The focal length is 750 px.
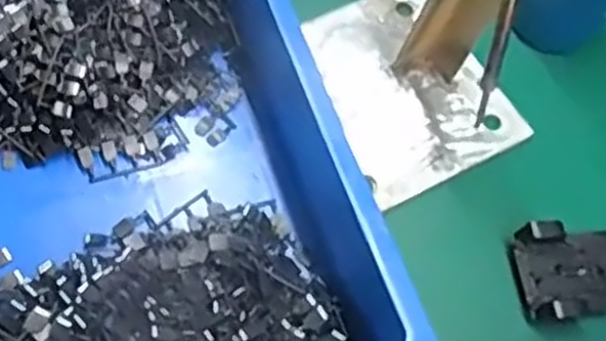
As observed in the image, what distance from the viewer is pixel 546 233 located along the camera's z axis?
2.099 ft

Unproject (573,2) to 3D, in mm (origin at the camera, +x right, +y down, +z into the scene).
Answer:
(235, -148, 697)

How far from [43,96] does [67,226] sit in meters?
0.108

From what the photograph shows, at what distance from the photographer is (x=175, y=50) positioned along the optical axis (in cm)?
65.6

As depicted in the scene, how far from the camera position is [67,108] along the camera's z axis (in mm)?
598

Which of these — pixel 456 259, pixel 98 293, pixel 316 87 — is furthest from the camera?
pixel 456 259

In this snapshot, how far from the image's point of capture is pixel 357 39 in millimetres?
731

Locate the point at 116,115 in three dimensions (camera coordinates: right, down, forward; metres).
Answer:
(-0.161, -0.048, 0.626)

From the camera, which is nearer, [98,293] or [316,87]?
[98,293]

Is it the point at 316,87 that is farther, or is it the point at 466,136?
the point at 466,136

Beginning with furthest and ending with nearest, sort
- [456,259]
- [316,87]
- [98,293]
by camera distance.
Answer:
[456,259] → [316,87] → [98,293]

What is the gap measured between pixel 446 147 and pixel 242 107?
0.187 meters

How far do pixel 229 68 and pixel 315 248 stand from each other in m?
0.187

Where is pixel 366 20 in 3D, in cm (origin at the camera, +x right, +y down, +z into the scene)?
(5.9, -14.5, 74.0)

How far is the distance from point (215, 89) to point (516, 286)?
12.03 inches

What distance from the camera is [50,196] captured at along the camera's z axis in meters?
0.607

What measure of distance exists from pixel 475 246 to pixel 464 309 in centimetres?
5.7

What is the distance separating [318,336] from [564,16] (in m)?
0.381

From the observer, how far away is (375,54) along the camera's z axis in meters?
0.725

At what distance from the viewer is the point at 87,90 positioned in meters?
0.602

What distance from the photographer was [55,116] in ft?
1.958

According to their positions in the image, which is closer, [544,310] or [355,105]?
[544,310]

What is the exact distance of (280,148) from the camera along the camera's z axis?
65.8 centimetres
